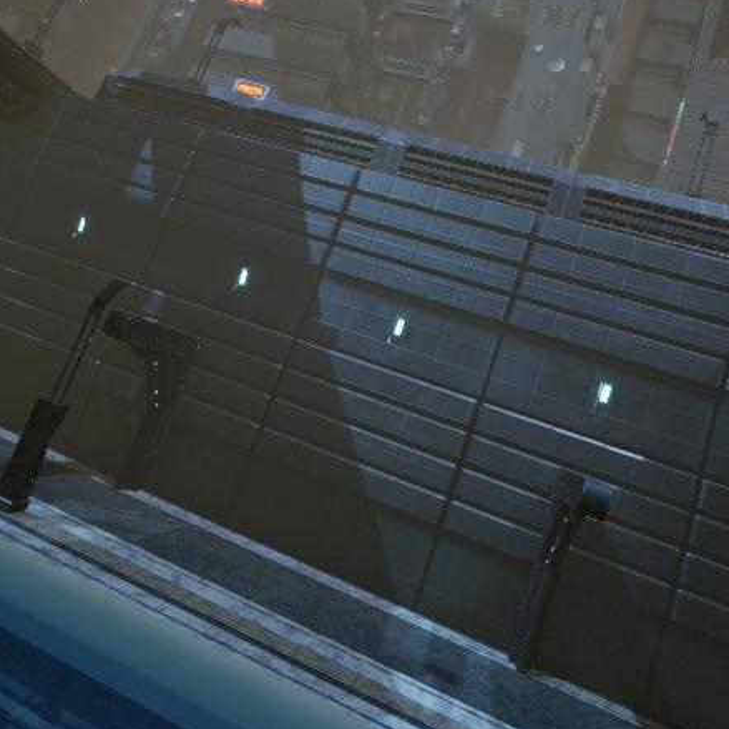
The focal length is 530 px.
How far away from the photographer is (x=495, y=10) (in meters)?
30.1

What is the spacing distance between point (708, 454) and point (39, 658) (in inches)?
588

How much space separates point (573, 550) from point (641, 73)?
29.4 meters

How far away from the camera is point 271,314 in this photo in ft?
56.4

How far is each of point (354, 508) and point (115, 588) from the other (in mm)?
6599

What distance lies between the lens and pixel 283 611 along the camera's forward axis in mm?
12460

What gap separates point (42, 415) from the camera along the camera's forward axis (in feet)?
41.5

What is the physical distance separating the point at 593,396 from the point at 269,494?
32.2 ft

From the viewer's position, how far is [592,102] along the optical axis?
2850cm

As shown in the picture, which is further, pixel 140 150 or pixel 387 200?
pixel 140 150

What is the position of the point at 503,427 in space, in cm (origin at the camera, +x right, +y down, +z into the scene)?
(397, 170, 1496)

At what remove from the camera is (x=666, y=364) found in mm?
14164

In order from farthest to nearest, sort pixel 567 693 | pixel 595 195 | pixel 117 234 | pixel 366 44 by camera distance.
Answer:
pixel 366 44 > pixel 117 234 > pixel 595 195 > pixel 567 693

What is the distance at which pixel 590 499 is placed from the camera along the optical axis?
10.9 m

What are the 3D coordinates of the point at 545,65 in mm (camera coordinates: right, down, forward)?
(10663, -17585, 28896)

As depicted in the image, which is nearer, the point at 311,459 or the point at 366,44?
the point at 311,459

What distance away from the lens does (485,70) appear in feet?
111

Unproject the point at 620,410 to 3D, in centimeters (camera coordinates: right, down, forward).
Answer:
(713, 123, 1450)

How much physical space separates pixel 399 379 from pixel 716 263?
31.4 ft

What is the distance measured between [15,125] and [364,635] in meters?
21.7

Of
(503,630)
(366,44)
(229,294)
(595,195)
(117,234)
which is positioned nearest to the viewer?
(503,630)

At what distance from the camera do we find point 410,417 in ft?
51.1

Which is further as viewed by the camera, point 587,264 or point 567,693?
point 587,264
